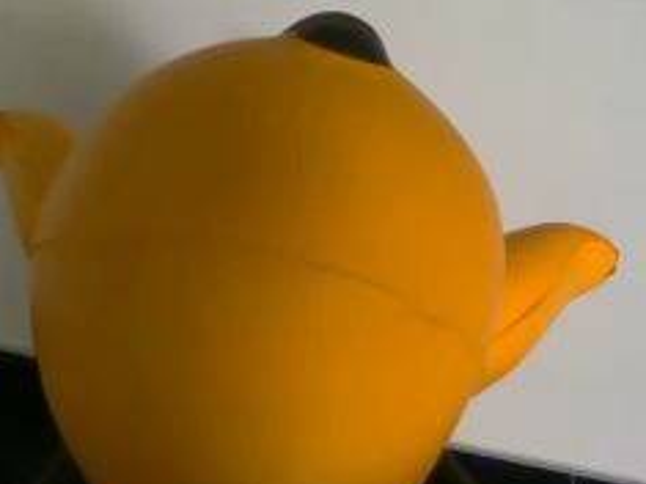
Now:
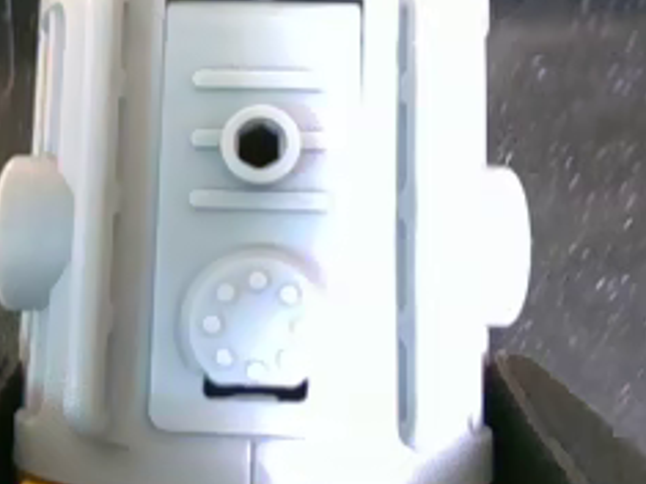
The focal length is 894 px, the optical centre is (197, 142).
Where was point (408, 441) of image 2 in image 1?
moved
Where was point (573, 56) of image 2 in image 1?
out of view
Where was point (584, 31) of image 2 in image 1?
out of view
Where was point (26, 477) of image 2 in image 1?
on the gripper
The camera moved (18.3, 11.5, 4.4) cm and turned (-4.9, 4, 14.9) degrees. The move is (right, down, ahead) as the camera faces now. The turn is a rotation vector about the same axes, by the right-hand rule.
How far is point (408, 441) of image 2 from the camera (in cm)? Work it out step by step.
Match in image 1: it moved, so can't triangulate
Depth ≈ 8.0 cm
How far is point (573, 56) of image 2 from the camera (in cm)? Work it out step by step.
Match in image 1: out of view, so can't triangulate
Depth ≈ 24.4 cm
